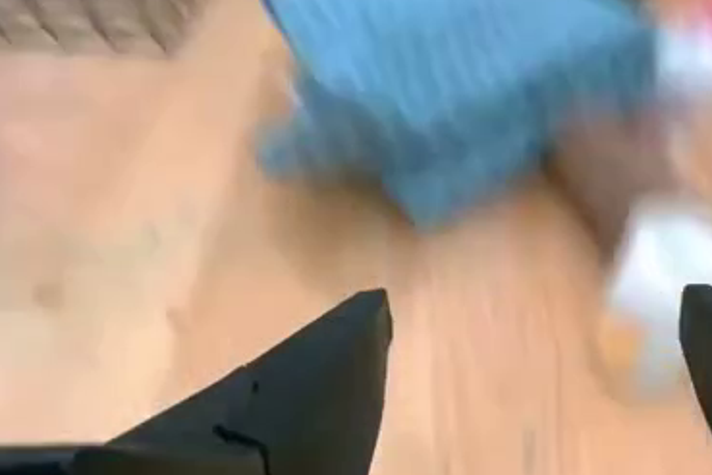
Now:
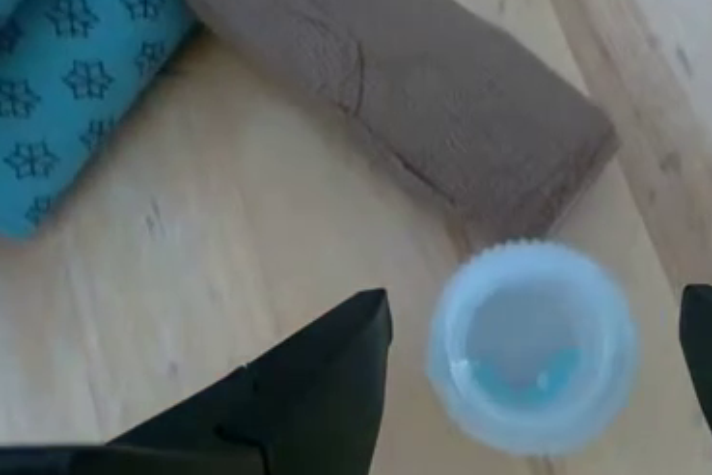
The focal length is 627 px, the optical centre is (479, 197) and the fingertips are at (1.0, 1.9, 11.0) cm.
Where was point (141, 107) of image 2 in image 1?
[495, 204]
